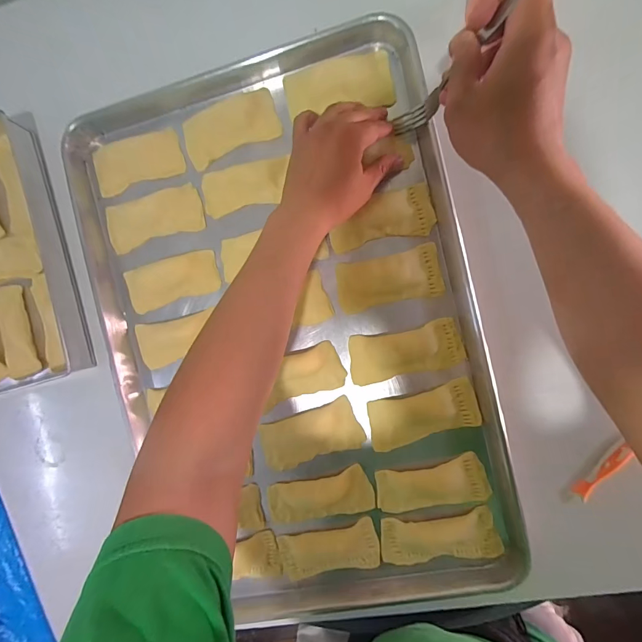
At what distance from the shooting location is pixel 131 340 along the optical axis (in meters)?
0.427

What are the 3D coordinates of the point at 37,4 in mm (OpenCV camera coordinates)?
(-534, -596, 672)

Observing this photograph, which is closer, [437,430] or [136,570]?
[136,570]

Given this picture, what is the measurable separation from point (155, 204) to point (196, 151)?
7.8cm

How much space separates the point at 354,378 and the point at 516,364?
177 mm

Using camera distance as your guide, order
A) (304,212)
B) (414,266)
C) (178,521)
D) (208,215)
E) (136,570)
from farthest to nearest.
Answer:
1. (208,215)
2. (414,266)
3. (304,212)
4. (178,521)
5. (136,570)

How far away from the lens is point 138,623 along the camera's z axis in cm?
17.1

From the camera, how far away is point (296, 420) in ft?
1.277

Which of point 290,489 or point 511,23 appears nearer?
point 511,23

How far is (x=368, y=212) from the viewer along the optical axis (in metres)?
0.374

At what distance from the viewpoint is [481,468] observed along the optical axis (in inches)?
14.56

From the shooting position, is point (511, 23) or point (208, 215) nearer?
point (511, 23)

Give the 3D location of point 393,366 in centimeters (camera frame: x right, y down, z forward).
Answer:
(7.9, 5.0, 37.9)

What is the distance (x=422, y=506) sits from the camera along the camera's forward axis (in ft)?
1.263

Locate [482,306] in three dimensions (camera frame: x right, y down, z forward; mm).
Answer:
(181, -15, 388)

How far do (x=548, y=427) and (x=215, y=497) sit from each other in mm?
344

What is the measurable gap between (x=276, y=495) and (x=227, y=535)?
17.4 cm

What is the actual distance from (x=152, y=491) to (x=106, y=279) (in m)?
0.292

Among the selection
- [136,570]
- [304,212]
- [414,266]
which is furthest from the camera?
[414,266]

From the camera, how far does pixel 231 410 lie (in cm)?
25.4

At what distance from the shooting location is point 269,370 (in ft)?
0.930

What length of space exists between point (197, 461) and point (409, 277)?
10.45 inches

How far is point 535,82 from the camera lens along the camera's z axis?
222 mm
